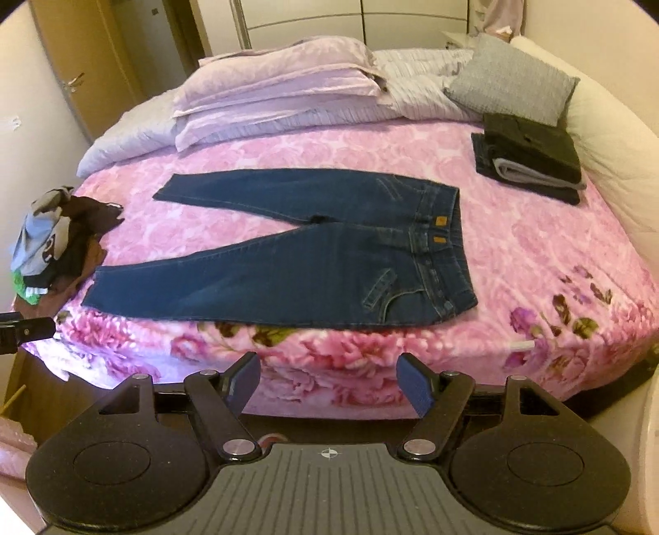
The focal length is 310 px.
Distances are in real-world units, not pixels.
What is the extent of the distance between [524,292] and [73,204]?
1.180m

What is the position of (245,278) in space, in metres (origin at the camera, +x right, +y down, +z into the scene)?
(-0.160, -0.011, 0.567)

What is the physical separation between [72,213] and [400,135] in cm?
101.4

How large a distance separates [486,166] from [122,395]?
85.4cm

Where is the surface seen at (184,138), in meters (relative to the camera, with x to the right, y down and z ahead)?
(-0.507, -0.509, 0.893)

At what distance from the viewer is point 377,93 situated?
76.9 centimetres

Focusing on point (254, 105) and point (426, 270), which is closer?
point (426, 270)

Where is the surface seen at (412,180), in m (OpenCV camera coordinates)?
(0.198, -0.249, 0.683)

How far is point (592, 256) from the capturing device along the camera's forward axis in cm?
50.2

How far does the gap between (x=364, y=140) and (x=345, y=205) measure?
332mm

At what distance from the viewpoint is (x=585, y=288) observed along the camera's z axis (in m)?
0.463

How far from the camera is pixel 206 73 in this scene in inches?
31.46

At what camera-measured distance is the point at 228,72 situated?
2.578ft

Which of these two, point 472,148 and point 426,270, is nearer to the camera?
point 426,270

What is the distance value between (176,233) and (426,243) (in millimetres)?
593

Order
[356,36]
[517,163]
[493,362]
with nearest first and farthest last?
[493,362] < [517,163] < [356,36]

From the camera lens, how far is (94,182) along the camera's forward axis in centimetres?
95.3

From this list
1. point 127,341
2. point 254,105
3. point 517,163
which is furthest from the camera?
point 254,105

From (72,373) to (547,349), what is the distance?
4.052 ft

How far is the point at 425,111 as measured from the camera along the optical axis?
0.840 metres

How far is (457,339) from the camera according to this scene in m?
0.460

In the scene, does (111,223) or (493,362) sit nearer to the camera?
(493,362)

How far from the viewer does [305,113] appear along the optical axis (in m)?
0.862
